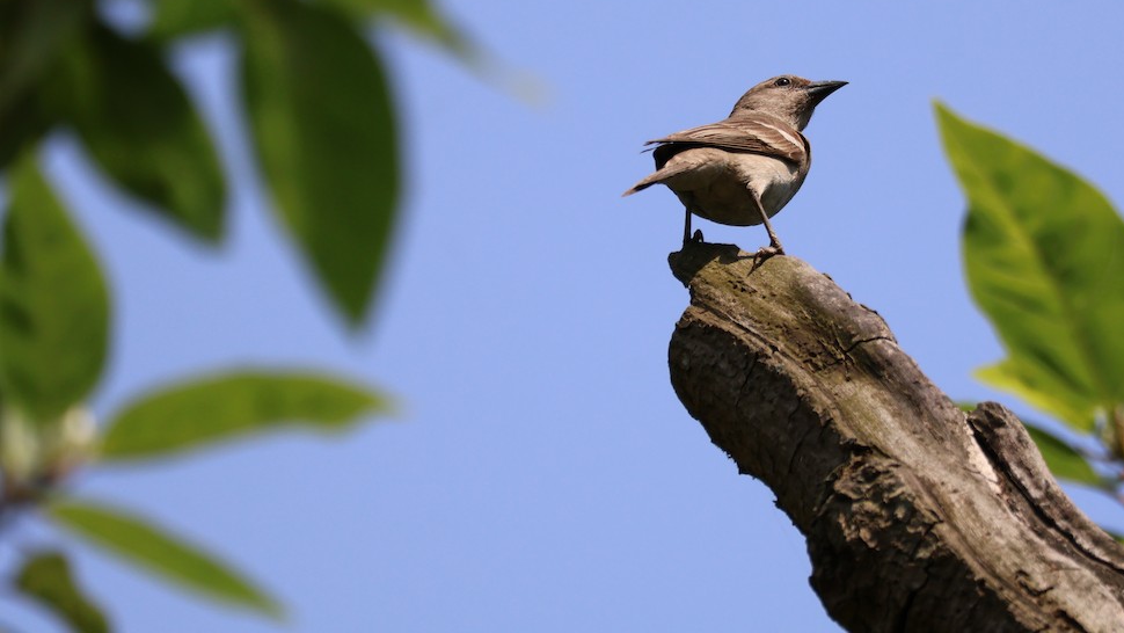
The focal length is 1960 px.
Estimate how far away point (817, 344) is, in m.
0.574
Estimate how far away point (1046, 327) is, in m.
0.553
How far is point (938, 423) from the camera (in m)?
0.559
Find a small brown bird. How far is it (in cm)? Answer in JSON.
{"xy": [743, 157], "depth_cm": 81.9}
